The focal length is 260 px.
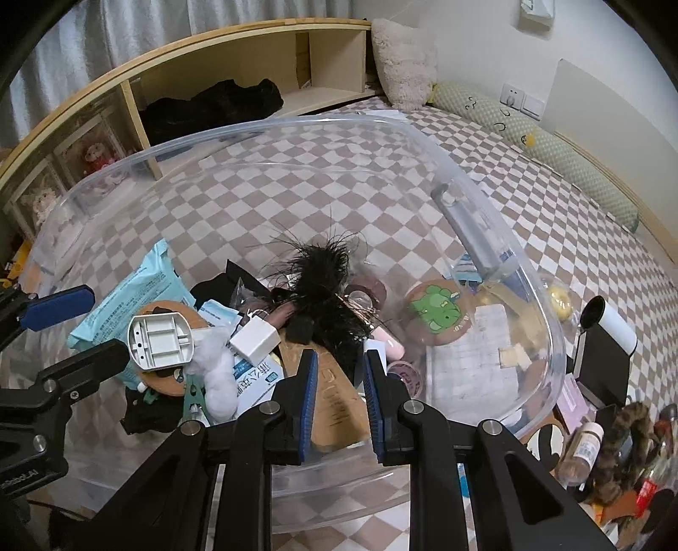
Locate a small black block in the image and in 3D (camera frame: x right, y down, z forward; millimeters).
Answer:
[298, 333], at (-39, 39, 241)

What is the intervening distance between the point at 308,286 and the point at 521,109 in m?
0.998

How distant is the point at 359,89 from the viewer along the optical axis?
0.680 meters

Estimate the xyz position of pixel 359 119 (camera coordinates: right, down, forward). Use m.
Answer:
(0.016, -0.156, 0.200)

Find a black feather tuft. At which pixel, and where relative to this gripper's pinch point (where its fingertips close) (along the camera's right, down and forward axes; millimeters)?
(322, 267), offset (-22, -63, 161)

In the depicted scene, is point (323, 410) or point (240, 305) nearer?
point (323, 410)

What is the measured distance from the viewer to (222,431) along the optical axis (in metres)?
0.068

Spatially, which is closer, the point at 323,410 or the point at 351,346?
the point at 323,410

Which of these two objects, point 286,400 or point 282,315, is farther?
point 282,315

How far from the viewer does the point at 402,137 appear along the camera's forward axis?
20.2 centimetres

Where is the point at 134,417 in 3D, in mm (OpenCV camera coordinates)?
(-218, 133, 188)

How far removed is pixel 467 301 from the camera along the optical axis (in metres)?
0.293

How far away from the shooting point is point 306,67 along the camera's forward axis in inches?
27.75

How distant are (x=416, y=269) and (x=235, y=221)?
28.9 centimetres

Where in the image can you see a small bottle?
[584, 445]

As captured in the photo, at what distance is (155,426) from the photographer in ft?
0.614

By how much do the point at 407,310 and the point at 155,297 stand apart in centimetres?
28.8

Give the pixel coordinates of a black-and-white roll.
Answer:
(610,326)

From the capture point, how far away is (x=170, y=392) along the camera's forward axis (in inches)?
7.20

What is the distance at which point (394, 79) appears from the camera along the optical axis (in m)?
0.600

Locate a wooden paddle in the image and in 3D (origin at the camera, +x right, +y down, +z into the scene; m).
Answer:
(337, 403), at (-0.002, 0.072, 0.158)

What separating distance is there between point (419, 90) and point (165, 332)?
3.051 ft
